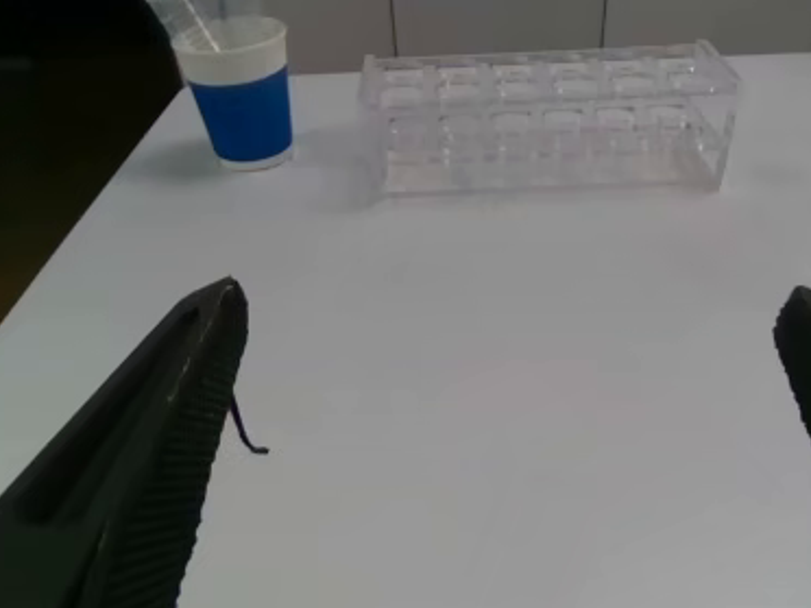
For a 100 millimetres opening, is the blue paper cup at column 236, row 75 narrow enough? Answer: Yes
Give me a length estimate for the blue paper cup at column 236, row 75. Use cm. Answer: About 10.4 centimetres
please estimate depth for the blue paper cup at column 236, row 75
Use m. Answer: About 0.471 metres
